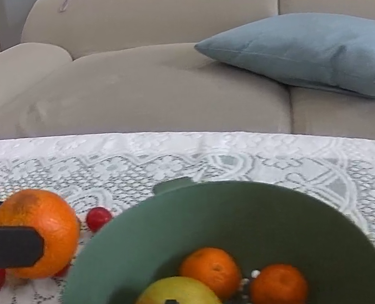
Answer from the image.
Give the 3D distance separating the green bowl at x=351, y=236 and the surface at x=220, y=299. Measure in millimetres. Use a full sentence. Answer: Measured point to point, the green bowl at x=351, y=236 and the surface at x=220, y=299 are 107 mm apart.
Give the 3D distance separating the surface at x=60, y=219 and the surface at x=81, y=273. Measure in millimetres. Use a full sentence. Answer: Measured point to point, the surface at x=60, y=219 and the surface at x=81, y=273 are 74 mm apart.
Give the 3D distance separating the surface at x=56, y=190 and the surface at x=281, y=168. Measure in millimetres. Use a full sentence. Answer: Measured point to point, the surface at x=56, y=190 and the surface at x=281, y=168 are 290 mm apart.
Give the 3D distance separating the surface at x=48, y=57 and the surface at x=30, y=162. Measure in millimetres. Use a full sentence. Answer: Measured point to point, the surface at x=48, y=57 and the surface at x=30, y=162 are 776 mm apart.
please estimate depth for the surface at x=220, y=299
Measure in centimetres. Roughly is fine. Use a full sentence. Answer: Measured from the camera, the surface at x=220, y=299 is 25 cm away.
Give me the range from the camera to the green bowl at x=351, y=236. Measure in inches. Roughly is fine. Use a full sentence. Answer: Along the camera's viewing axis, the green bowl at x=351, y=236 is 9 in out.
